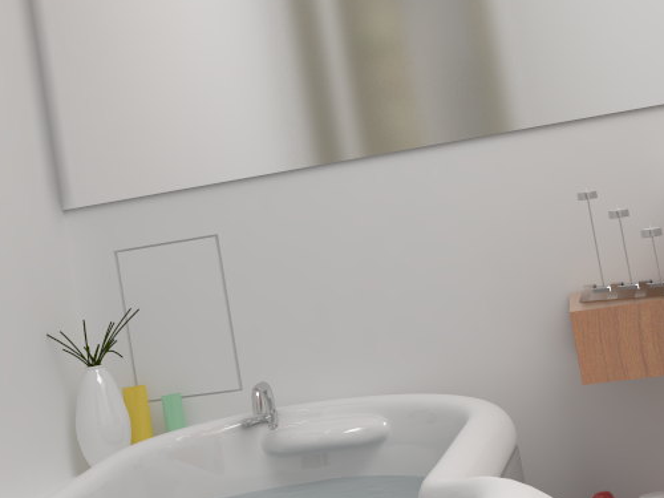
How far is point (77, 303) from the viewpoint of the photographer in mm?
2570

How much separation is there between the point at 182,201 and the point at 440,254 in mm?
558

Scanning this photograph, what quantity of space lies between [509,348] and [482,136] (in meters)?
0.43

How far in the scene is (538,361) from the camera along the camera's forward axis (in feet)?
7.84

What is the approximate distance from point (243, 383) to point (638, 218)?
87cm

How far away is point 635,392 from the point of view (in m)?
2.36

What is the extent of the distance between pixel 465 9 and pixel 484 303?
0.59 m

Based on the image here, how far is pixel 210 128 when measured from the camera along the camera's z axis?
97.9 inches

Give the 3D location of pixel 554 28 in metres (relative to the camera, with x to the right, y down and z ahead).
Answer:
(0.44, -0.43, 2.34)

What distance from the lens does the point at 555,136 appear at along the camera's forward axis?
2359 mm

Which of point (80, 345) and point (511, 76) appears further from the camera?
point (80, 345)

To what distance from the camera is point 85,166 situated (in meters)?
2.54

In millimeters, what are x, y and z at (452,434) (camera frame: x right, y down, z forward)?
(211, 329, 2154)

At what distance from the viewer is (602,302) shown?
6.90 feet

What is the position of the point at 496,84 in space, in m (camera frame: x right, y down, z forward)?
(0.32, -0.33, 2.37)

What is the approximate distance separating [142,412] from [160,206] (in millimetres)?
441

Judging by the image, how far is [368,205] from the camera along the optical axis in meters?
2.44

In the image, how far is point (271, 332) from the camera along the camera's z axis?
2491mm

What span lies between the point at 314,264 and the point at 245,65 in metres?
0.44
